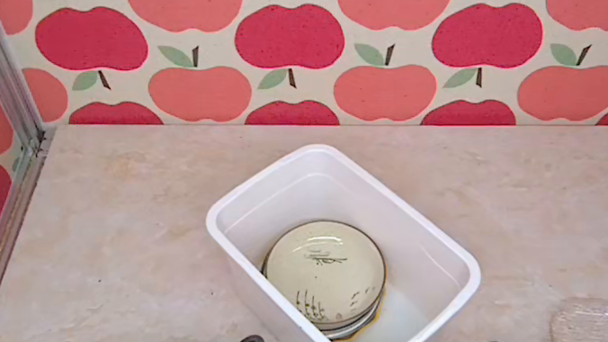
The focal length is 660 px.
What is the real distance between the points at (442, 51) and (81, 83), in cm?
64.7
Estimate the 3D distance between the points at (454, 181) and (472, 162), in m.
0.063
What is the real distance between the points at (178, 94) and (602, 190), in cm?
77.4
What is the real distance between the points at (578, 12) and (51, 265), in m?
0.951
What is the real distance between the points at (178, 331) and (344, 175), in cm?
33.7
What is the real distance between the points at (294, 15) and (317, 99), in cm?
18.4
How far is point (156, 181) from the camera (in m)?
1.162
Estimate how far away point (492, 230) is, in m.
1.099
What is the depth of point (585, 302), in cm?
99.4
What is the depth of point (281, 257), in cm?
99.2
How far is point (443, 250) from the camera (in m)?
0.861
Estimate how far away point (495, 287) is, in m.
1.024
